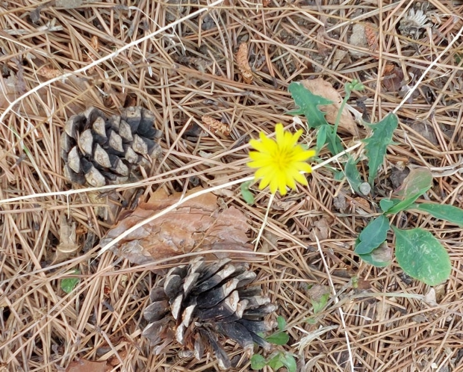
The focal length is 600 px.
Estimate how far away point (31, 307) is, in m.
0.318
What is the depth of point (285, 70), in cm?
33.0
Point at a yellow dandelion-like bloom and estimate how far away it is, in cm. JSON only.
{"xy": [280, 160], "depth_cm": 26.6}
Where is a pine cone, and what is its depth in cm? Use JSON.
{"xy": [207, 309], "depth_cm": 30.5}
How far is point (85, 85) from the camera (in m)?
0.318
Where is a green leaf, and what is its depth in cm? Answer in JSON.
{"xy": [379, 143], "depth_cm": 30.8}
